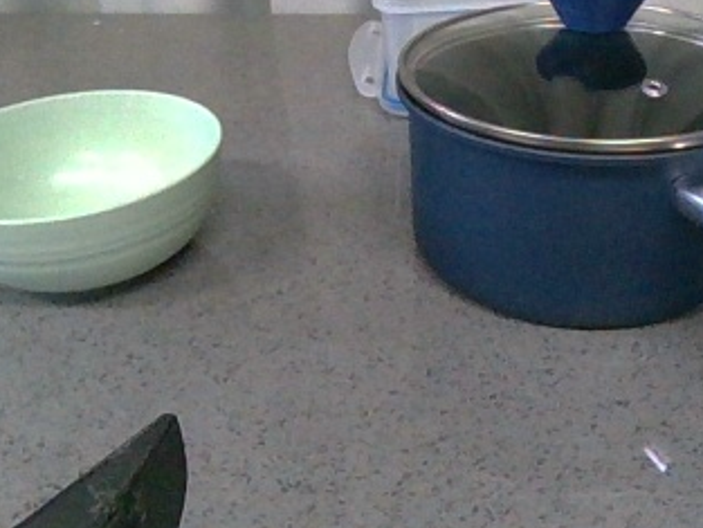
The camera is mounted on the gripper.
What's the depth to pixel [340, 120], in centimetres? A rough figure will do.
57 cm
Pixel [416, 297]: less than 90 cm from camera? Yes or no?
Yes
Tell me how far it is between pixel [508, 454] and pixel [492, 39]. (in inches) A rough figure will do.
8 in
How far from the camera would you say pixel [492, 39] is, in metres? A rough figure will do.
0.41 m
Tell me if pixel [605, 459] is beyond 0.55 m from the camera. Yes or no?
No
